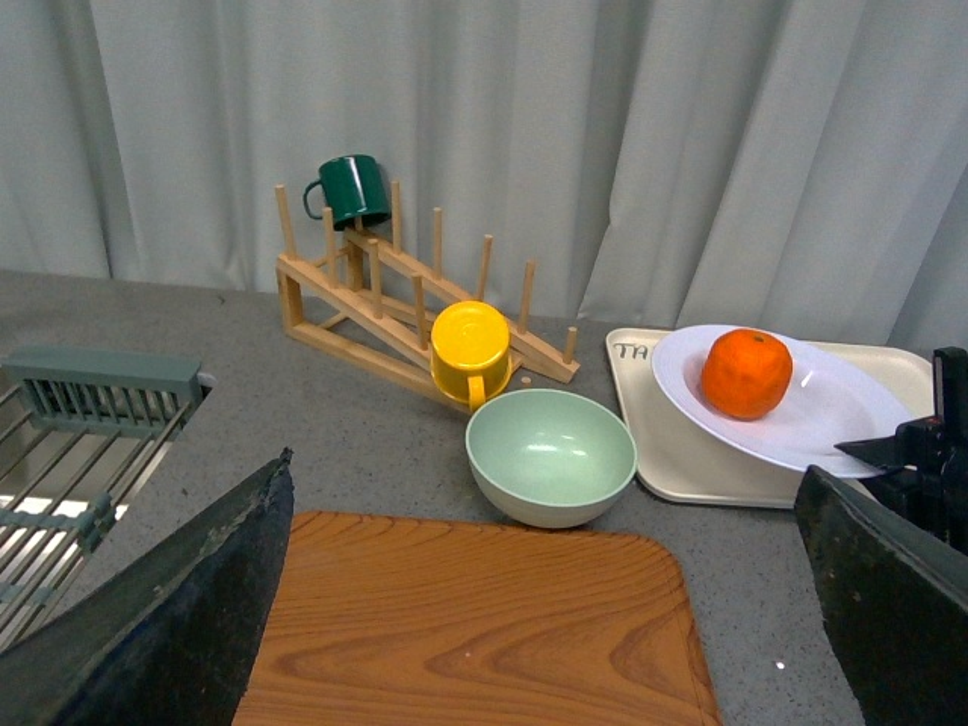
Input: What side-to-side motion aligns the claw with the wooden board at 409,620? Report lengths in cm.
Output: left by 5.9 cm
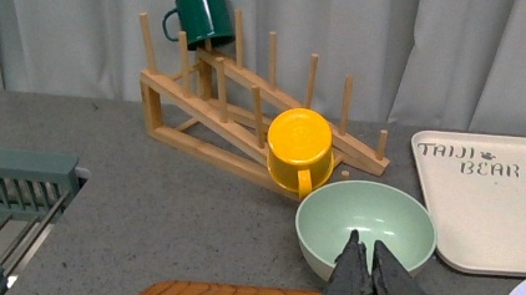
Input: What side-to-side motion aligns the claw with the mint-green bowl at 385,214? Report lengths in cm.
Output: right by 6.9 cm
